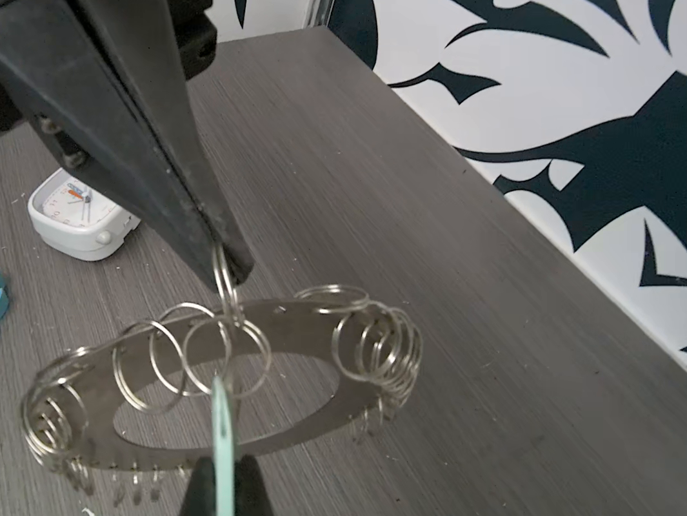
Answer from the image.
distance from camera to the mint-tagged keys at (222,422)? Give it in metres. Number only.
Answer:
0.084
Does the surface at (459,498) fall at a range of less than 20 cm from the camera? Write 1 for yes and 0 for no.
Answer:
0
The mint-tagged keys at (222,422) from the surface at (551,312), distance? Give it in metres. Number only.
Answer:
0.477
